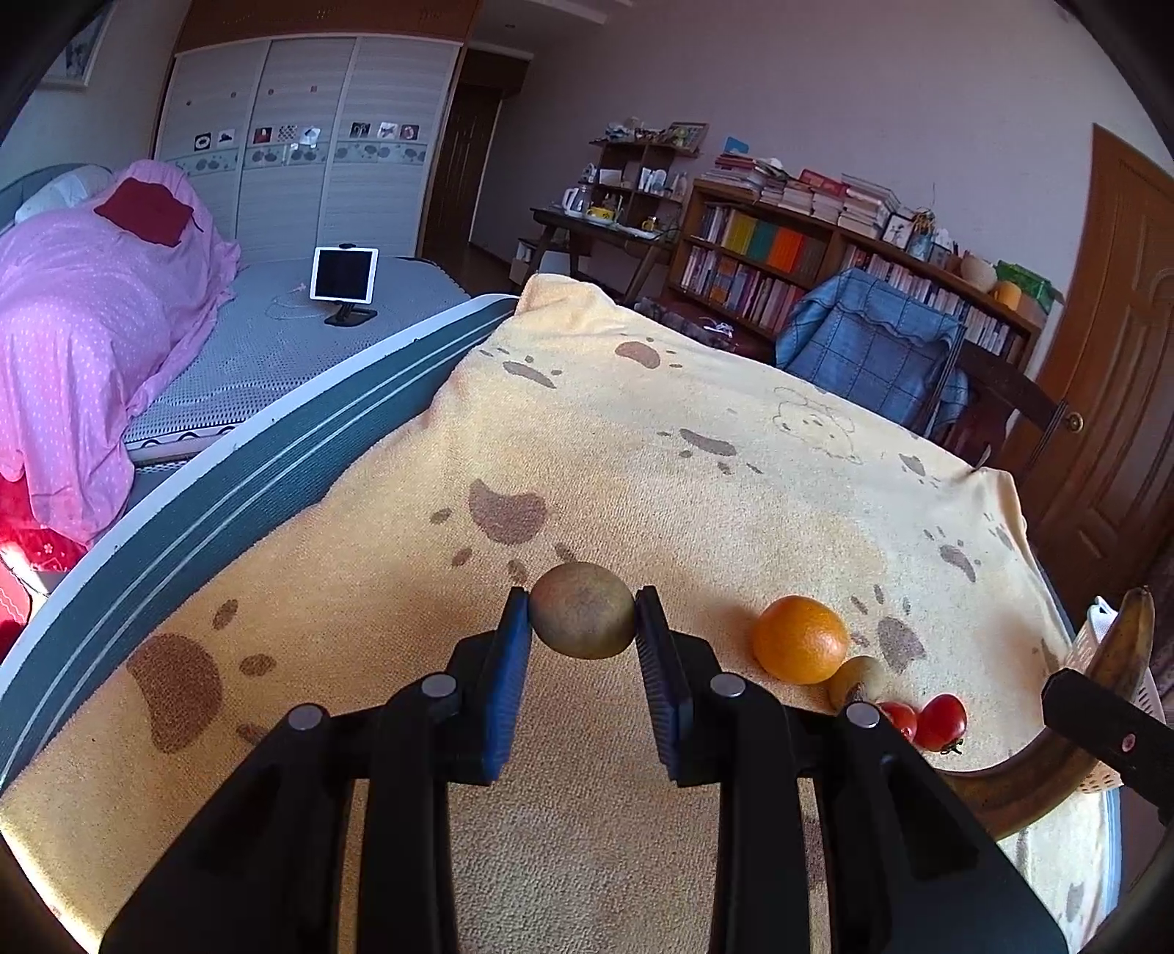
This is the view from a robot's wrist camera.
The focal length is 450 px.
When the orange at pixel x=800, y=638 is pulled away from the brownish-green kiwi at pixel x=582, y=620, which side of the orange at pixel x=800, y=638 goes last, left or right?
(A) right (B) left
(B) left
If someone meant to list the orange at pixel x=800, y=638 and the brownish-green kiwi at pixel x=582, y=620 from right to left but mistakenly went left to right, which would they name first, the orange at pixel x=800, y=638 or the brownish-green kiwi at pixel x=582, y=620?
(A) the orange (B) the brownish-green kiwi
(B) the brownish-green kiwi
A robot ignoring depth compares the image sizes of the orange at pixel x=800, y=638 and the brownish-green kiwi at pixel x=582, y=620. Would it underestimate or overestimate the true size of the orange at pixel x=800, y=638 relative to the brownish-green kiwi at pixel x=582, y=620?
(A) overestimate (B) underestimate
(B) underestimate
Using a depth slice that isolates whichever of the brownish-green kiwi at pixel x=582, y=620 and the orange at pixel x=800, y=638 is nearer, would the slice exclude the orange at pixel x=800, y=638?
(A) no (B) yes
(B) yes
